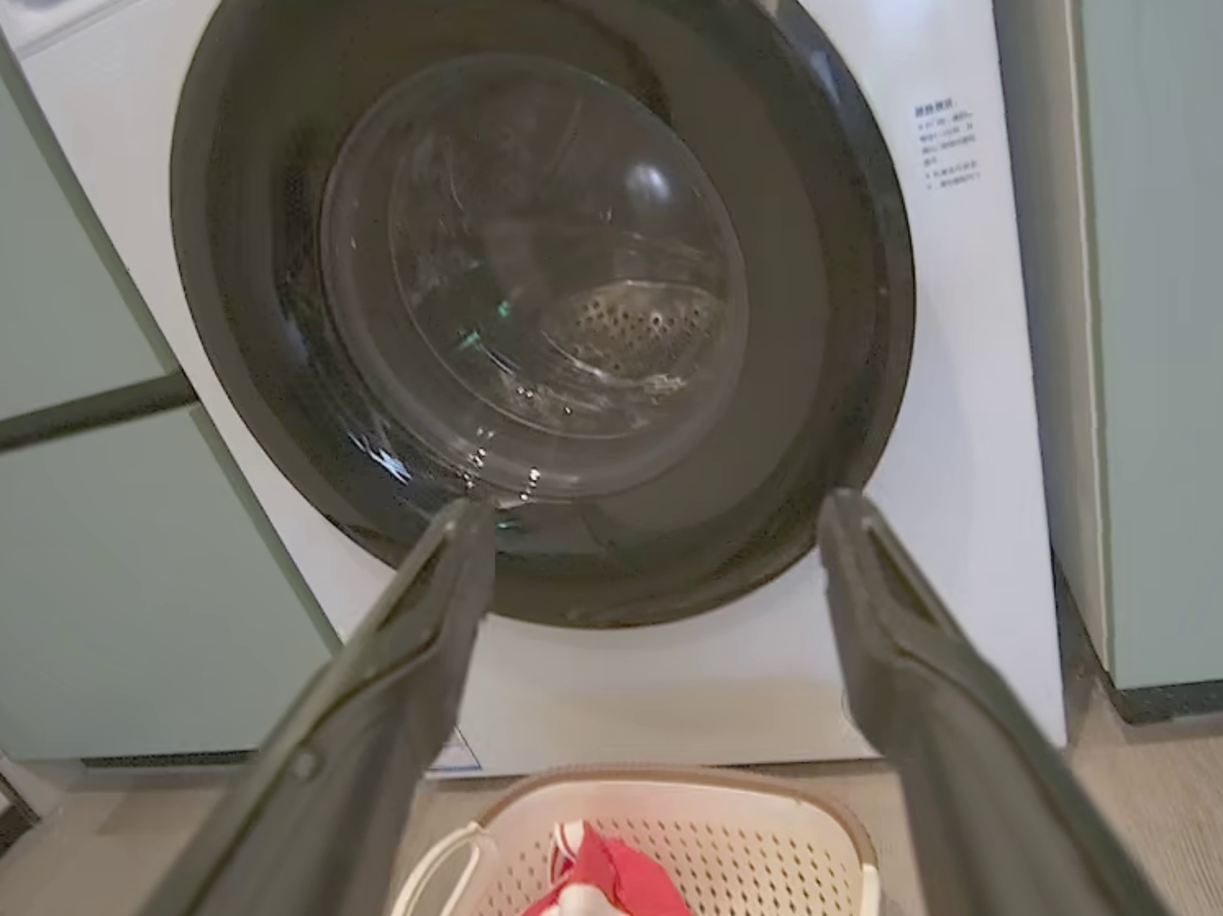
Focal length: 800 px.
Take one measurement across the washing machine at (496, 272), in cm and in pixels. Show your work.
Actual size ≈ 60.1 cm
Opposite edges: (148, 303), (1015, 228)
Size in pixels = √((1015 − 148)² + (303 − 228)²) = 870 px
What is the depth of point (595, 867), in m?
0.536
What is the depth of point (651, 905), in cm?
54.4
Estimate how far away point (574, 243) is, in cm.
54.0
